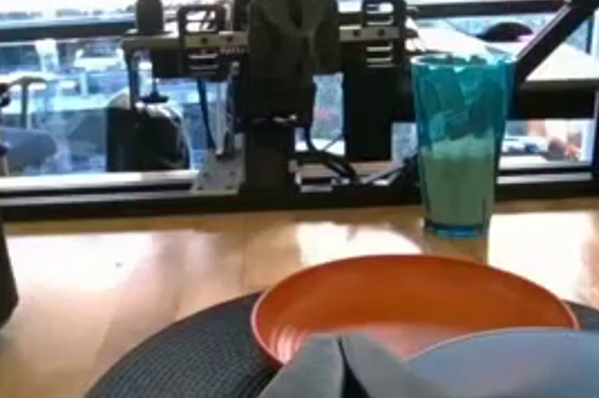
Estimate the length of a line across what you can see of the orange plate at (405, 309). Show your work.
Real size ≈ 19.7 cm
Edge pixels: (252, 314), (551, 292)
Size in the image = √((551 - 252)² + (314 - 292)²) = 300 px
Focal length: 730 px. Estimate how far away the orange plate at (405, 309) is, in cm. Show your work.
Distance = focal length · real size / size in the image = 730 · 19.7 / 300 = 47.9 cm
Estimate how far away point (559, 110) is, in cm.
96.5
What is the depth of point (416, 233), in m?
0.671
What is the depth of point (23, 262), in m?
0.633
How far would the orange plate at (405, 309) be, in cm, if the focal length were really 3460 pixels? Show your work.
Distance = focal length · real size / size in the image = 3460 · 19.7 / 300 = 227.2 cm
